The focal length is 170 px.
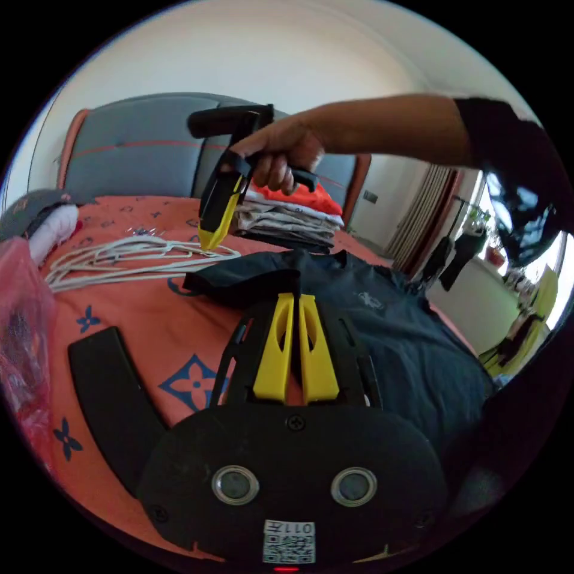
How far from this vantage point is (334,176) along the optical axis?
143.4 cm

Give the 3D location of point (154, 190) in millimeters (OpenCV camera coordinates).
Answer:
(-1006, -743, 923)

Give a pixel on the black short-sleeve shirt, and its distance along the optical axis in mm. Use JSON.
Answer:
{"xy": [383, 323], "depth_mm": 458}

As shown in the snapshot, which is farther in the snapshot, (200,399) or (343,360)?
(200,399)

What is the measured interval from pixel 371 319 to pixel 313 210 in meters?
0.558

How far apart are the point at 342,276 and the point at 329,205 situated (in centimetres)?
37.5

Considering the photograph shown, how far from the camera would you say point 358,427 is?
0.041m

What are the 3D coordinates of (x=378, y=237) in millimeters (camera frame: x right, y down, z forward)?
(1496, -824, 2474)

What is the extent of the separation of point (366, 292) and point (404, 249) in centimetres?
225.8

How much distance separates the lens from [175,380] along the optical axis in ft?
0.657

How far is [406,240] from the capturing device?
218.6cm

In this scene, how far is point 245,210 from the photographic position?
0.665 meters

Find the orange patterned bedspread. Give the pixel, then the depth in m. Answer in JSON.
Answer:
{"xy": [149, 323], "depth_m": 0.254}

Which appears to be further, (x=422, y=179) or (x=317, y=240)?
(x=422, y=179)

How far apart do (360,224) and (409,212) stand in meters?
0.888

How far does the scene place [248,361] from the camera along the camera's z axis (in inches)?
2.86

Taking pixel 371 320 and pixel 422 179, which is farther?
pixel 422 179

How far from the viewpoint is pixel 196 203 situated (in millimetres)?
967

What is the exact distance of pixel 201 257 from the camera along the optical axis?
0.472 meters
